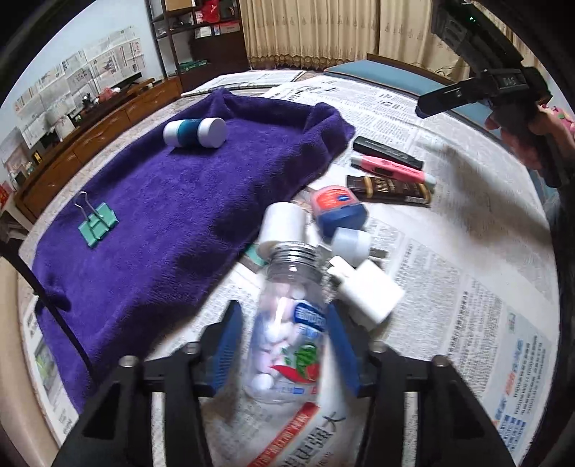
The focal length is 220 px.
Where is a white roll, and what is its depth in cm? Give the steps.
Pixel: (284, 219)
Edge pixels: (260, 230), (304, 233)
Apparent size = √((304 − 260)² + (233 − 230)²) = 44 px
Physical size ≈ 2.7 cm
Distance from the camera = focal length × physical size / apparent size = 220 × 2.7 / 44 = 13.5 cm
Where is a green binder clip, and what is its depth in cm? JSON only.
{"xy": [102, 219], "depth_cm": 16.7}
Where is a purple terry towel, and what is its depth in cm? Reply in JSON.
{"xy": [188, 209], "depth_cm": 17.5}
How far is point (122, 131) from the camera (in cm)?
131.8
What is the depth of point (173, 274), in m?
0.111
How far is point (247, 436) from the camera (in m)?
0.089
